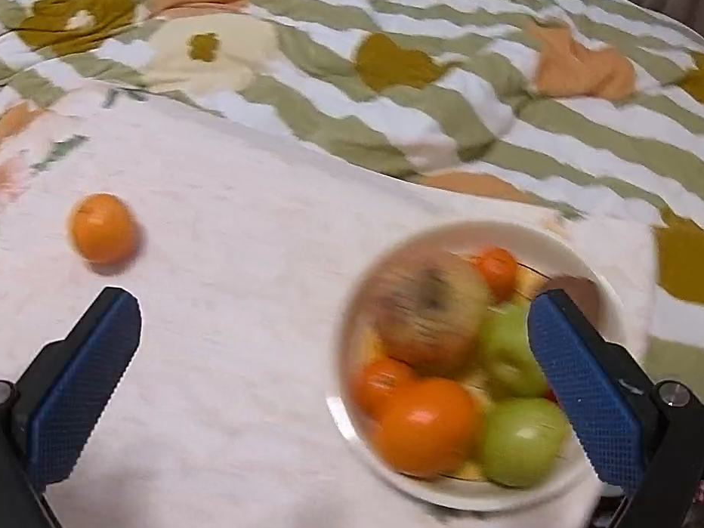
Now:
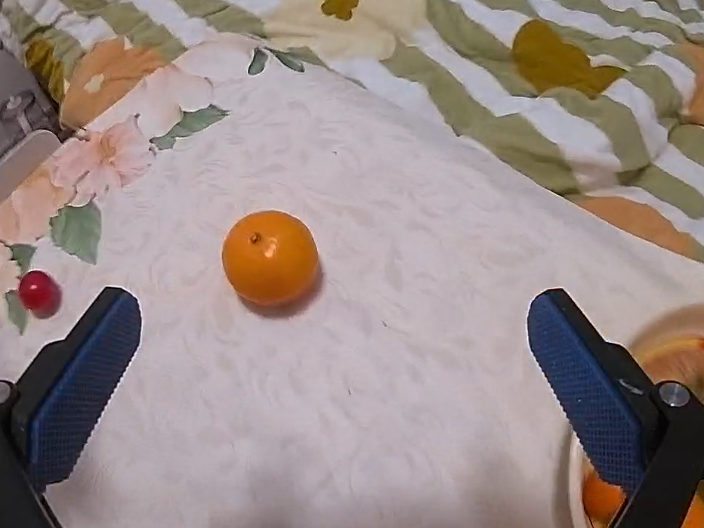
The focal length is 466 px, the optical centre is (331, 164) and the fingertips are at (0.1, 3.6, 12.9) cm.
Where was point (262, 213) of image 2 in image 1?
[109, 205]
